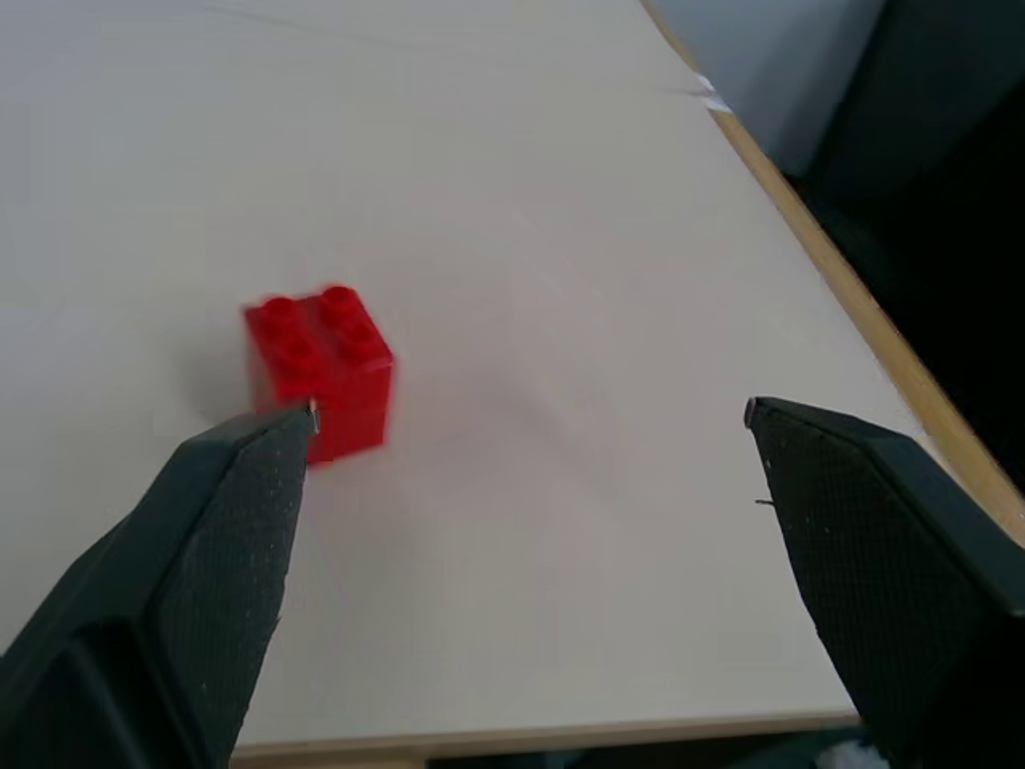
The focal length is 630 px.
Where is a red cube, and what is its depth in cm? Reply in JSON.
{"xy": [317, 348], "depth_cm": 15.7}
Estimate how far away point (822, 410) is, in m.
0.090
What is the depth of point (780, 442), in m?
0.092
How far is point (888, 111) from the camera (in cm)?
82.1
